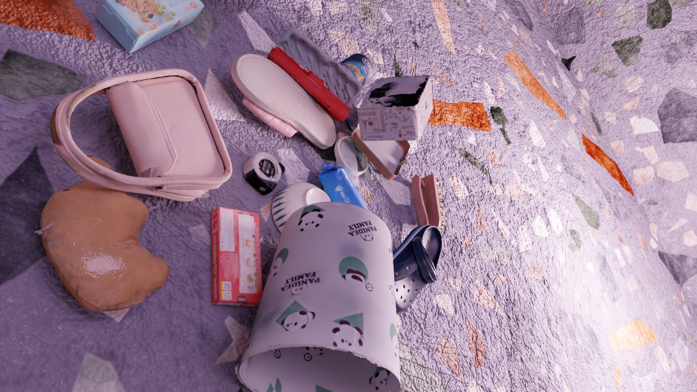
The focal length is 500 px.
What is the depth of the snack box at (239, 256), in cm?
78.7
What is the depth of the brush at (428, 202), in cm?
114.9
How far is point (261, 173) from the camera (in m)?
0.868
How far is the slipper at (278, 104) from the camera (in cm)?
96.5
